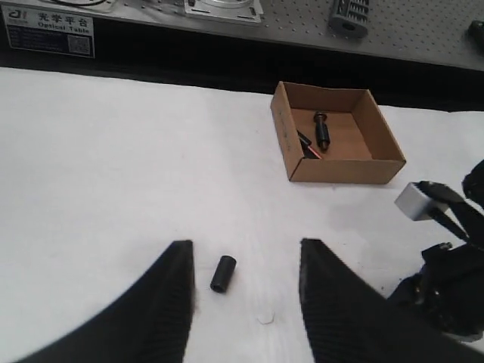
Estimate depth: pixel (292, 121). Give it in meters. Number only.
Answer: 0.49
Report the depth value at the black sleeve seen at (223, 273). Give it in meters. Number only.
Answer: 0.38
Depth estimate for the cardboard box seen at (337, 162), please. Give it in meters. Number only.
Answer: 0.47
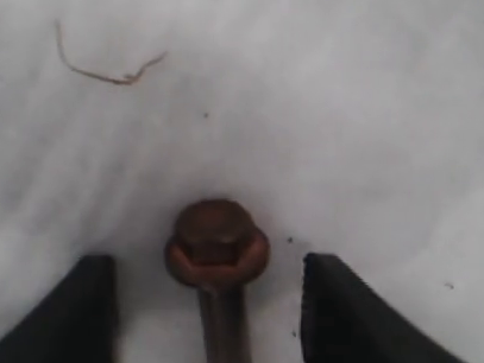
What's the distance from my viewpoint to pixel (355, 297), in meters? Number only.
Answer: 0.10
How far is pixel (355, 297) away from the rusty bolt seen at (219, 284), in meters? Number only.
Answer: 0.03
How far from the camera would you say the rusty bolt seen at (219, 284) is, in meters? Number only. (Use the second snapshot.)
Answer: 0.11
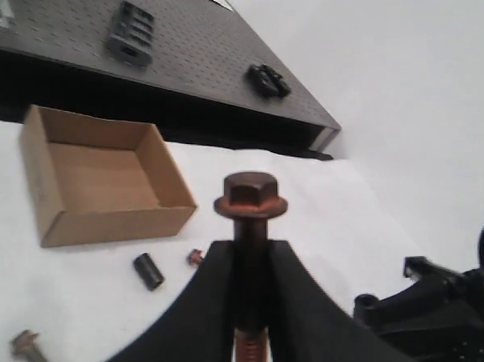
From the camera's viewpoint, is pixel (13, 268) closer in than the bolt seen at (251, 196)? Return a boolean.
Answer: False
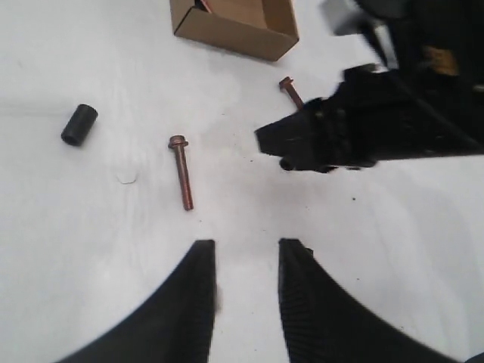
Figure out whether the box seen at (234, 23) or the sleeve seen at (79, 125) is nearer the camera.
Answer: sleeve
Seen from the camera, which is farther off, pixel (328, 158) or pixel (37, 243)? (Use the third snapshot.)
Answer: pixel (328, 158)
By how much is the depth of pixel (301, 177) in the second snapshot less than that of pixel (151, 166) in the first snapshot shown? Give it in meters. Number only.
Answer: 0.33
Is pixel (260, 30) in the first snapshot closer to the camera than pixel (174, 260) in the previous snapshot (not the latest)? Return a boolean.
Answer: False
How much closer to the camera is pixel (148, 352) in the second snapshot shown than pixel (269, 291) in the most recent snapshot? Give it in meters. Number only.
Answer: 0.25
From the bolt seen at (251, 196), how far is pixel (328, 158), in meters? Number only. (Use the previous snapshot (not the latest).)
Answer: 0.90
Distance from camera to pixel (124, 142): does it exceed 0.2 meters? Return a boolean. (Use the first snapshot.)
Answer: True
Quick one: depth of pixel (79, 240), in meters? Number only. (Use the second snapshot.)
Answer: 0.11
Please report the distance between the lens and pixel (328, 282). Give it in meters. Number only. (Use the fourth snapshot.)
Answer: 0.09
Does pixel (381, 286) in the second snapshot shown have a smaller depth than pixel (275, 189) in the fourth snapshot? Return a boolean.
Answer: True
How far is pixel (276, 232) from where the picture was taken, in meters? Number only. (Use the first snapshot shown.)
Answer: 0.44
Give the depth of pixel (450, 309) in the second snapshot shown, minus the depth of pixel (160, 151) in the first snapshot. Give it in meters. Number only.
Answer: -0.32
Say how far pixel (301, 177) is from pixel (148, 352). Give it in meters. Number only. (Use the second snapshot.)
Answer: 0.05
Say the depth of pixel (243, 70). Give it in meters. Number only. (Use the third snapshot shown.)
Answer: 0.88
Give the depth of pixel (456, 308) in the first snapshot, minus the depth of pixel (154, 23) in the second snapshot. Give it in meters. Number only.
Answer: 0.17
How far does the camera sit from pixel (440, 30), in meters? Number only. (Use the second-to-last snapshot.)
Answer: 0.82
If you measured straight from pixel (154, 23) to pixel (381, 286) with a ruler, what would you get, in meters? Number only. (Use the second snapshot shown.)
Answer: 0.08
